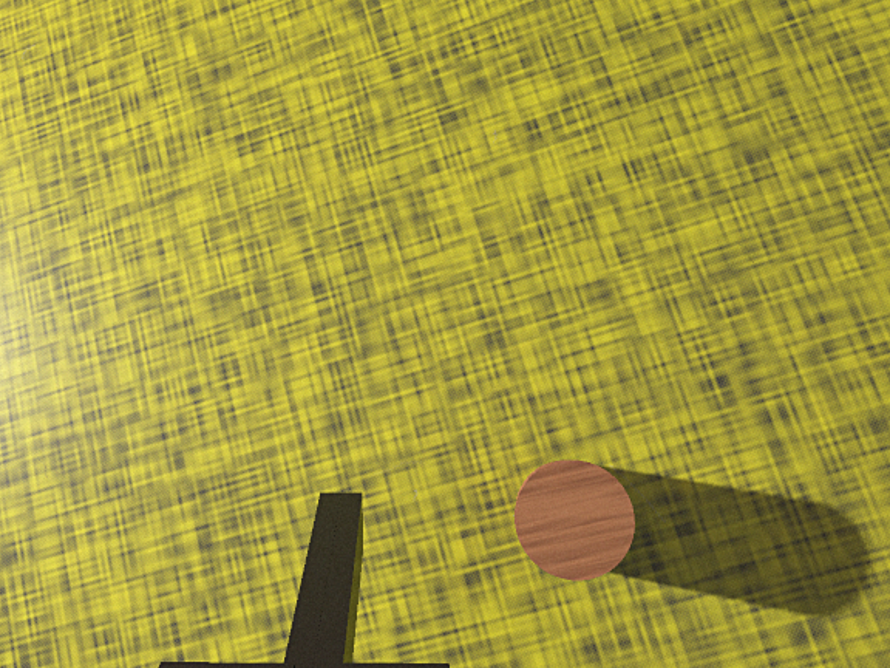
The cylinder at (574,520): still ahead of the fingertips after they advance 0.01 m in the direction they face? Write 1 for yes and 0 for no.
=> 1
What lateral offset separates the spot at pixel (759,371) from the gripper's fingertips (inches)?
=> right: 3 in
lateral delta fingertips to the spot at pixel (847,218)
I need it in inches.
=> right: 4 in
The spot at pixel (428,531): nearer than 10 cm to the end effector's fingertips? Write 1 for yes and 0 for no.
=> 1
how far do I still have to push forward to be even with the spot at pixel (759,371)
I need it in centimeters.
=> approx. 5 cm
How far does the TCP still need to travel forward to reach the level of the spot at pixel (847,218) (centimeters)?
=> approx. 7 cm
